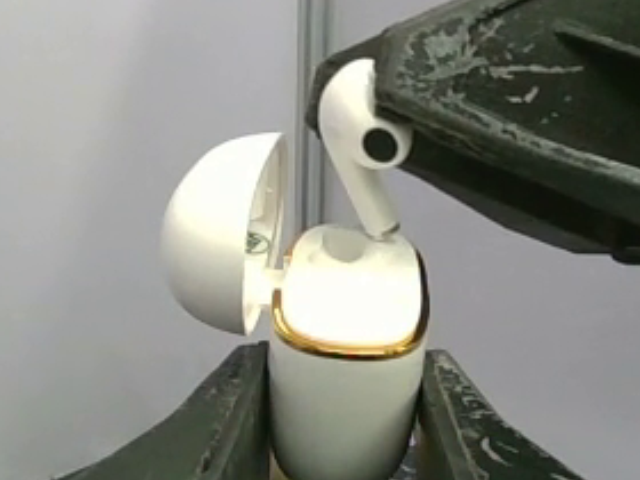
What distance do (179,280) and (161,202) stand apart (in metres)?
0.798

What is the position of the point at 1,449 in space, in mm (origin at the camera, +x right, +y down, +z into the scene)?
(-287, 189, 807)

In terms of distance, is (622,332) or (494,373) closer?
(622,332)

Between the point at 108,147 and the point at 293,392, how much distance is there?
75.6cm

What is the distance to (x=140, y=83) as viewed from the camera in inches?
33.90

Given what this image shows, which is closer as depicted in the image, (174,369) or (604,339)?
(604,339)

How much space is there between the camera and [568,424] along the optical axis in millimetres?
905

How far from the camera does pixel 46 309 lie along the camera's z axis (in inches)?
32.35

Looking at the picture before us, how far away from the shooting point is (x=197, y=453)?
97mm

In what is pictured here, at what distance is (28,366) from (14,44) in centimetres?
28.6

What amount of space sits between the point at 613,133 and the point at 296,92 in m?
0.906

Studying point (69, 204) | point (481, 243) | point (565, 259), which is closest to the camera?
point (69, 204)

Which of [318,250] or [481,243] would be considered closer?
[318,250]

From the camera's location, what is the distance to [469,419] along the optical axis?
0.108 m

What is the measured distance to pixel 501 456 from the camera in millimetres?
96

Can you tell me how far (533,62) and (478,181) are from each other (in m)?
0.025

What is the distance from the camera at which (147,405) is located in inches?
37.12

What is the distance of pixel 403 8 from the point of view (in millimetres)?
963

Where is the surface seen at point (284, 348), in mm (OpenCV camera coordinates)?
(-5, 15, 121)

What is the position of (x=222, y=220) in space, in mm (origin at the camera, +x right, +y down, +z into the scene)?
(-13, -3, 122)

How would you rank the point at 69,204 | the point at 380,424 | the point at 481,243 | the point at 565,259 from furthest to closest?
the point at 481,243 → the point at 565,259 → the point at 69,204 → the point at 380,424

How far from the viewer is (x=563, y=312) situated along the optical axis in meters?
0.893

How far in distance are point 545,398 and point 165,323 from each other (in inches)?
15.93
